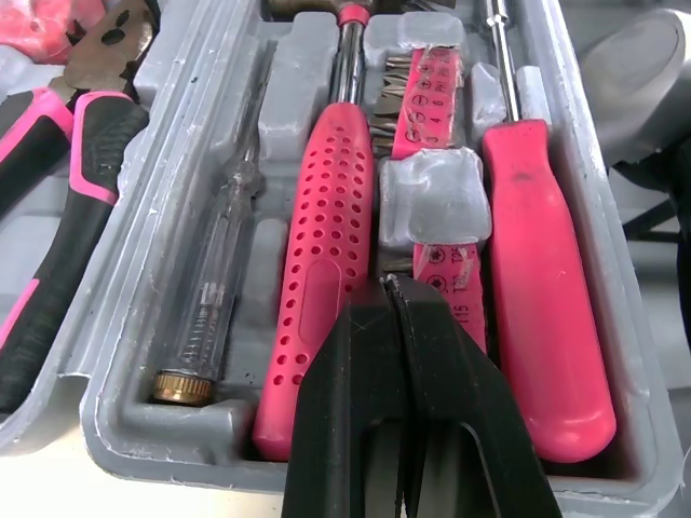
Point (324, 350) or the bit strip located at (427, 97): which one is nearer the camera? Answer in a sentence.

In the depth comparison of point (324, 350) and the bit strip located at (427, 97), the closer one is point (324, 350).

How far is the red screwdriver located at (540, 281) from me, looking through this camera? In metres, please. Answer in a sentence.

The z-distance from the camera to the red screwdriver located at (540, 281) is 0.094 metres.

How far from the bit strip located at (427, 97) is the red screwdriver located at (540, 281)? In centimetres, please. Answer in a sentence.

The distance from the red screwdriver located at (540, 281) to the bit strip located at (427, 97) is 6.6 centimetres.

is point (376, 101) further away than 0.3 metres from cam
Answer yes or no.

no

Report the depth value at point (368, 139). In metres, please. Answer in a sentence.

Looking through the camera, point (368, 139) is about 0.122 metres away.

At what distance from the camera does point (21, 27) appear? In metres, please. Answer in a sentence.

From the lens, point (21, 27) is about 0.150 metres away.

